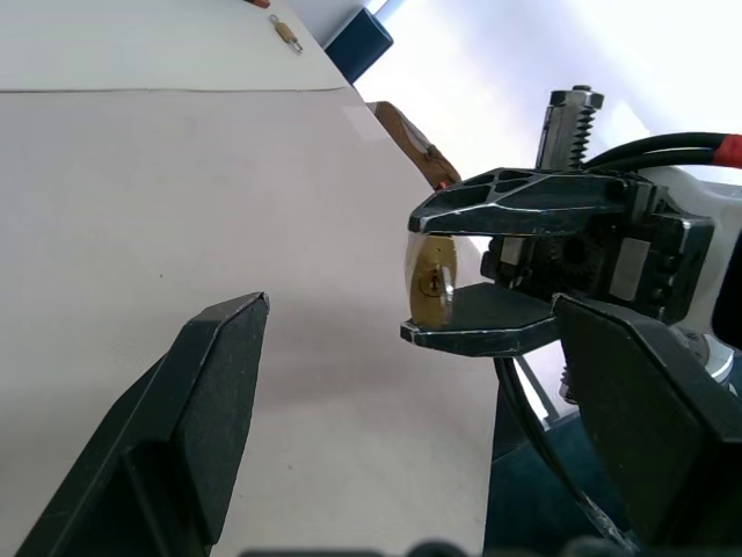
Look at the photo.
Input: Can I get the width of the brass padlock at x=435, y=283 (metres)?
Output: 0.012m
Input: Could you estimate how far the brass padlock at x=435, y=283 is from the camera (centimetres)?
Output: 11.3cm
